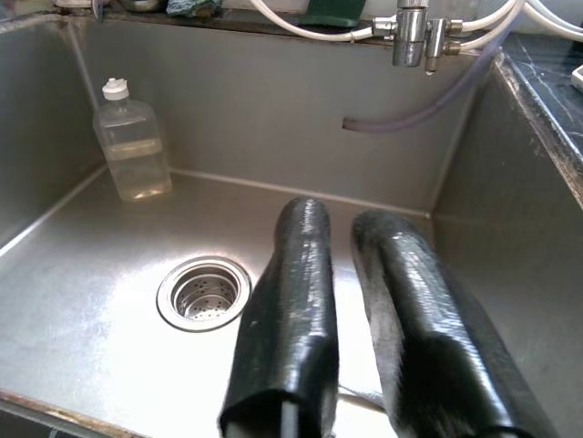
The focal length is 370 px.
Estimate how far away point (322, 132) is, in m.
0.471
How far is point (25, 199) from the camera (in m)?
0.461
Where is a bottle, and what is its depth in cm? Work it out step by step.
Pixel: (133, 137)
Opposite edges: (113, 78), (147, 197)
Size in pixels = √((147 - 113)² + (197 - 78)²) = 124 px
Actual size ≈ 16.6 cm
Distance from the camera = focal length · actual size / size in pixels = 370 · 16.6 / 124 = 49.5 cm
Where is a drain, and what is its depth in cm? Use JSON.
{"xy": [203, 293], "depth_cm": 43.2}
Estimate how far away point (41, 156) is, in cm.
46.9
